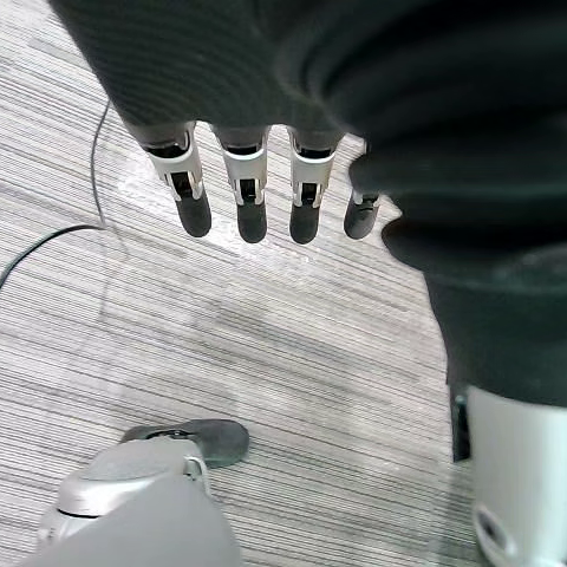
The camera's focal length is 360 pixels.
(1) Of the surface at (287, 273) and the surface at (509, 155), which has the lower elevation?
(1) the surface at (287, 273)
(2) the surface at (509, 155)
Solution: (1) the surface at (287, 273)
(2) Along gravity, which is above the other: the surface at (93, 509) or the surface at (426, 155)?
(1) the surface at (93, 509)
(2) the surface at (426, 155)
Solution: (2) the surface at (426, 155)
